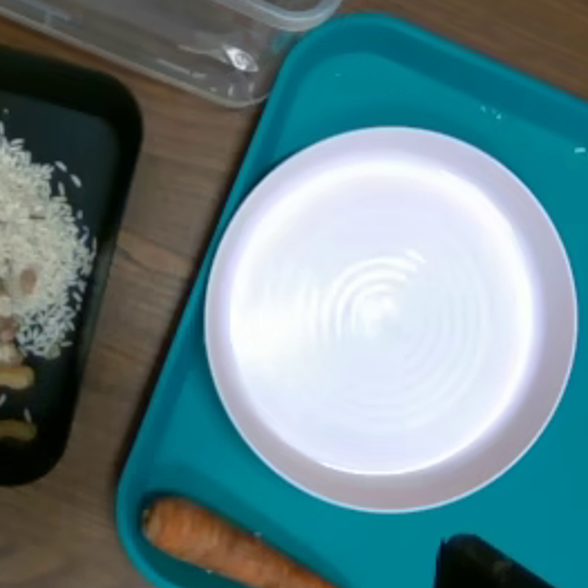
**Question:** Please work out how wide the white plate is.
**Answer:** About 185 mm

